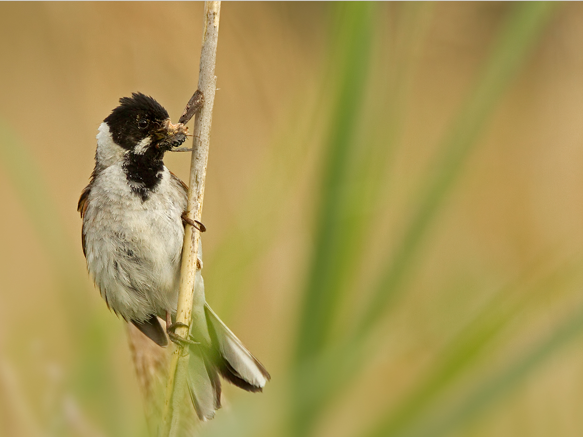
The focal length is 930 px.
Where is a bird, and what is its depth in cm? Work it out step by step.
Position in the image: (155, 246)
Edge pixels: (111, 113), (211, 417)
Size in the image = √((211 − 111)² + (417 − 113)²) = 320 px
True size ≈ 12.6 cm
Depth = focal length × true size ÷ size in the image = 930 × 12.6 ÷ 320 = 36.6 cm
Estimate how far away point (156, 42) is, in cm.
44.8
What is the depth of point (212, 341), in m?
0.361
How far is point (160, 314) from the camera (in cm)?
39.9
